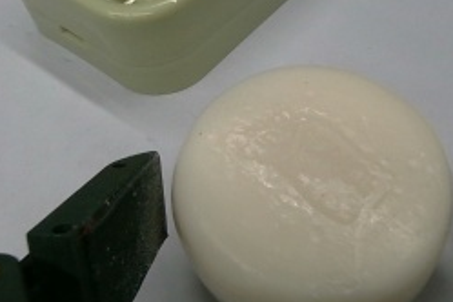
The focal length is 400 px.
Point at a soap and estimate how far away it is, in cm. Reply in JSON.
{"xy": [313, 202], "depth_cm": 8.3}
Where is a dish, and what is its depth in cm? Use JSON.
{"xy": [166, 4], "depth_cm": 12.1}
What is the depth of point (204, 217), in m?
0.083
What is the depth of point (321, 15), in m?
0.166
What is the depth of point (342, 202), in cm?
8.3
